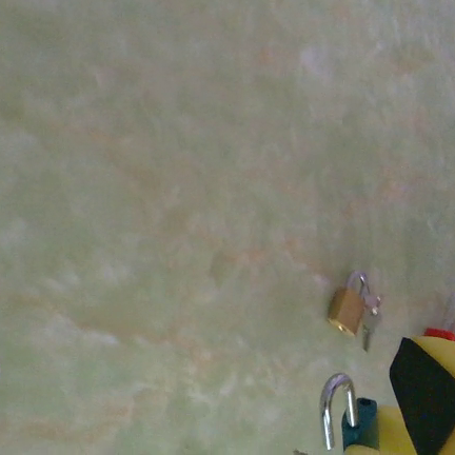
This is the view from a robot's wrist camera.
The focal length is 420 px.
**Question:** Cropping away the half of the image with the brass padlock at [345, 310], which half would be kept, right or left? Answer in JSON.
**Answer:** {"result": "left"}

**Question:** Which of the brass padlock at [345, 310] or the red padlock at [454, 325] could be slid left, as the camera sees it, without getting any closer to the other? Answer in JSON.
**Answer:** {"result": "the brass padlock"}

